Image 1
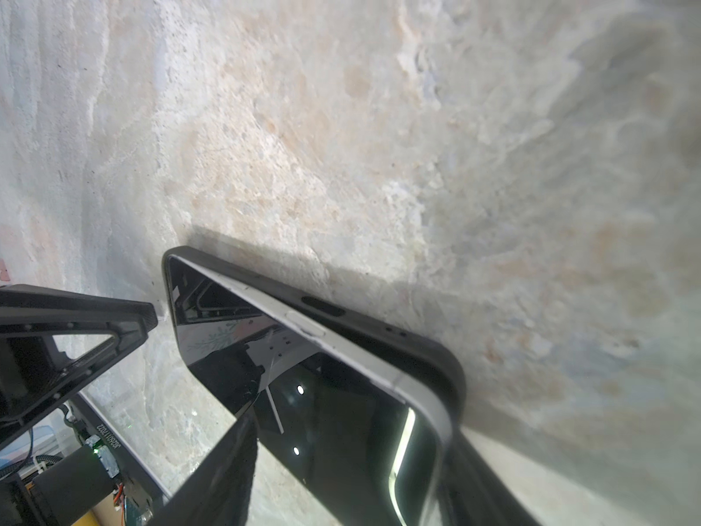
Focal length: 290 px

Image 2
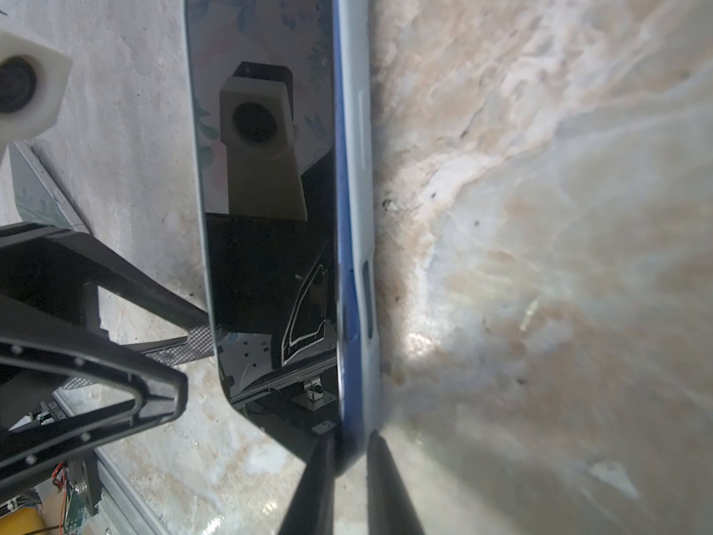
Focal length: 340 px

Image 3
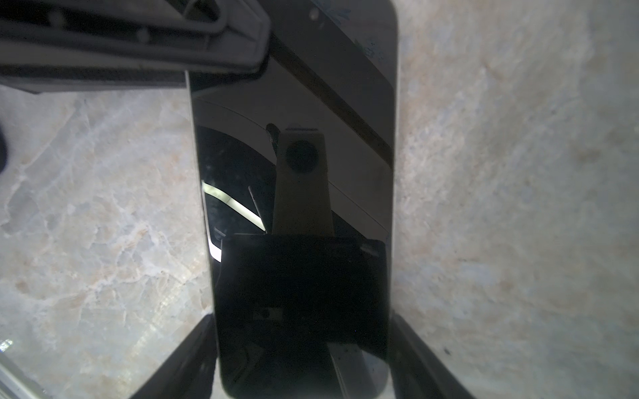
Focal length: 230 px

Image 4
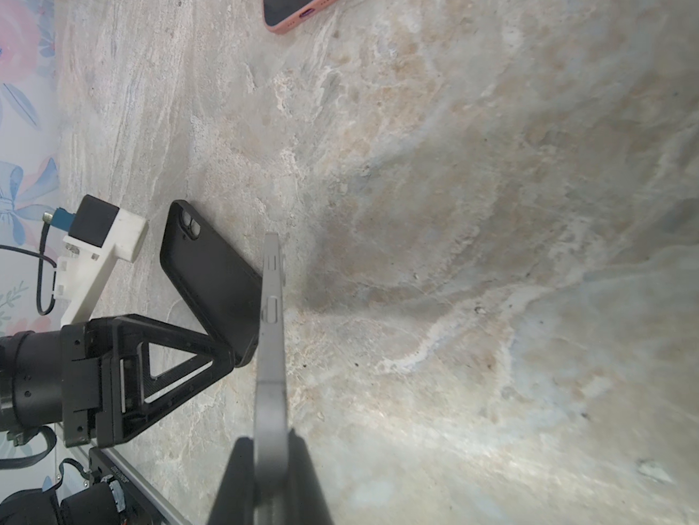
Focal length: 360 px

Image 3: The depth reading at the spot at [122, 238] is 10.5 centimetres.
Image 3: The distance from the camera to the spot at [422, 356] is 6.8 centimetres.
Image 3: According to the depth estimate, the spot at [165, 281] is 10.6 centimetres from the camera.
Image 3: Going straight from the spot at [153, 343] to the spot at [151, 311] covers 1.8 centimetres.
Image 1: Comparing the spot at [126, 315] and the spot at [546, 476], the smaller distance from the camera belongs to the spot at [546, 476].
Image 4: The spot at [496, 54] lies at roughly 18.0 centimetres from the camera.
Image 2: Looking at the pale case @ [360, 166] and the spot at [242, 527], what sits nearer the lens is the pale case @ [360, 166].
